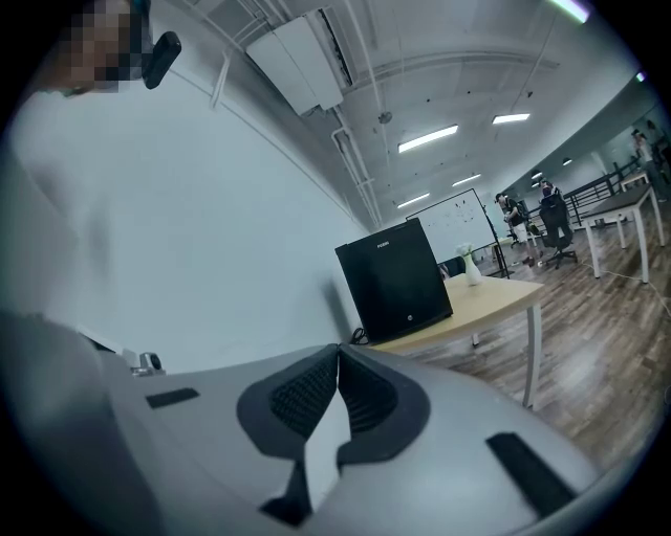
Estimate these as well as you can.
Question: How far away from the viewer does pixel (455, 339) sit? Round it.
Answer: 0.54 m

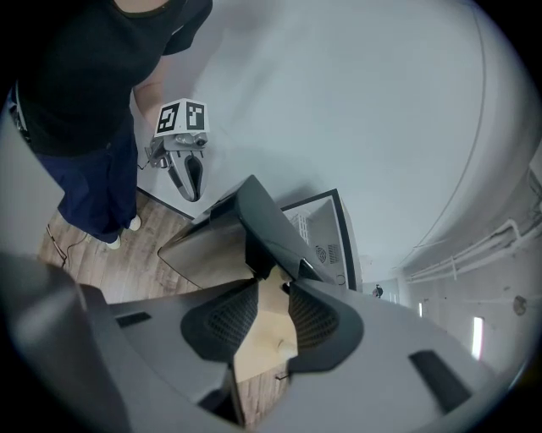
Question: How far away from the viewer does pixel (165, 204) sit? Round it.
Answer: 0.89 m

